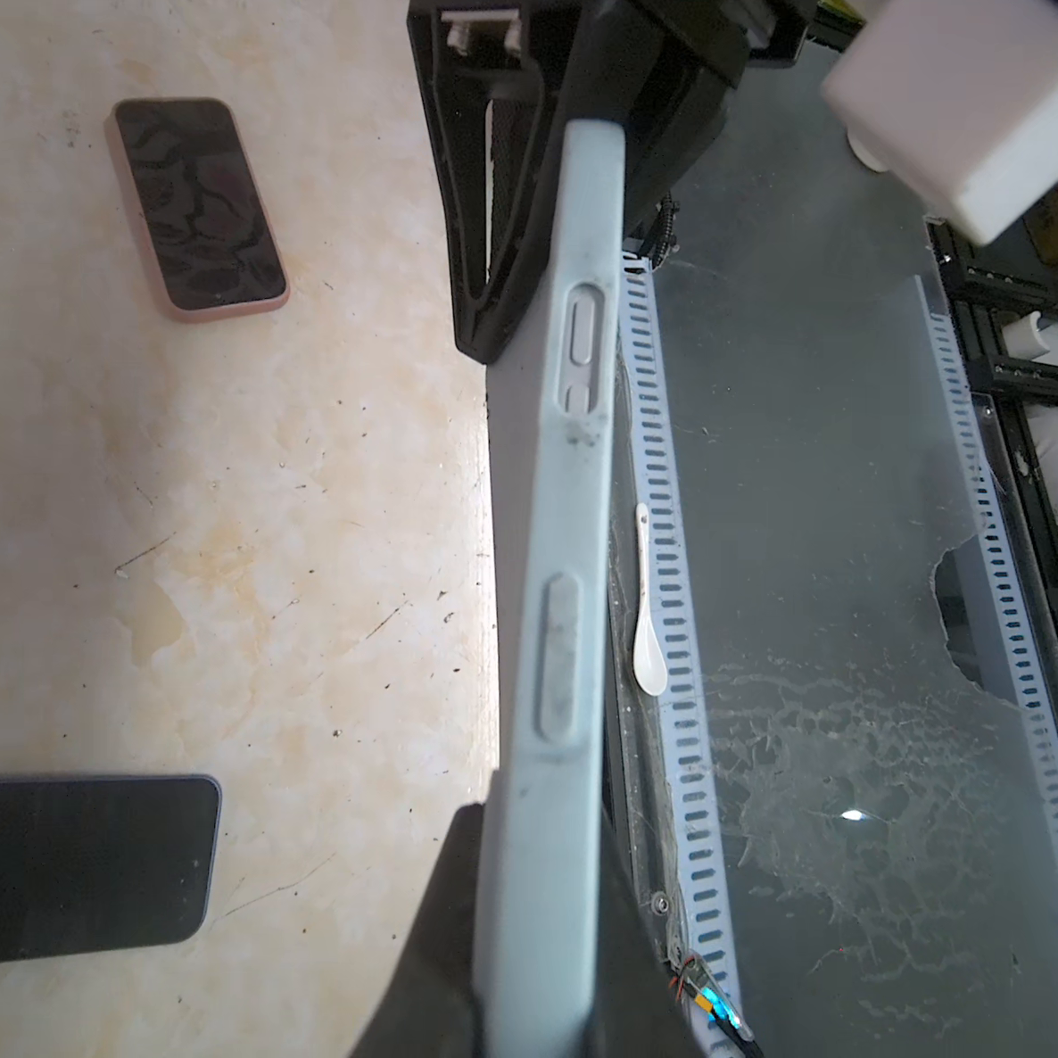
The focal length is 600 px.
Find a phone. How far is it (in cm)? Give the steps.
Location: (209, 252)
Edges: (158, 99), (230, 316)
Apparent size = √((230 − 158)² + (316 − 99)²) = 229 px
Actual size ≈ 15.1 cm
Distance from the camera = focal length × actual size / apparent size = 600 × 15.1 / 229 = 39.6 cm
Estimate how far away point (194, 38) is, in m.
0.42
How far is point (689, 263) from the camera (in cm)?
52.6
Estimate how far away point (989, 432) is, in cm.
60.8
